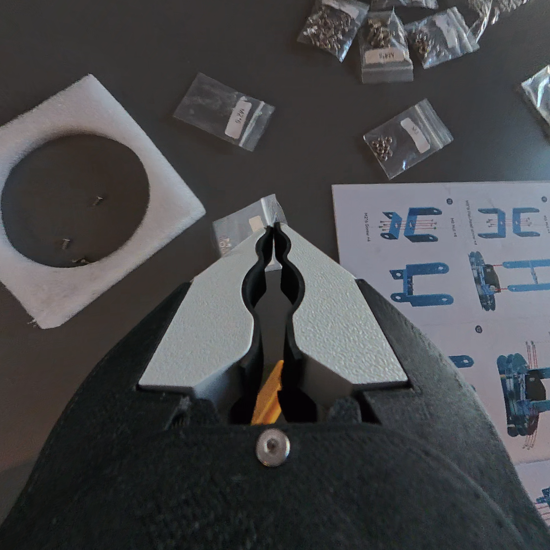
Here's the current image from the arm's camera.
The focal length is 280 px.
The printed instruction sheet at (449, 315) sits 20.2 centimetres from the camera.
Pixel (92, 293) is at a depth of 17.0 centimetres.
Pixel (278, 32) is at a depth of 20.4 centimetres.
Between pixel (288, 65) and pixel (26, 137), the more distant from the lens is pixel (288, 65).
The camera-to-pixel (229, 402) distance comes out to 7.7 centimetres.
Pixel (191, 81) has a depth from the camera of 19.5 centimetres.
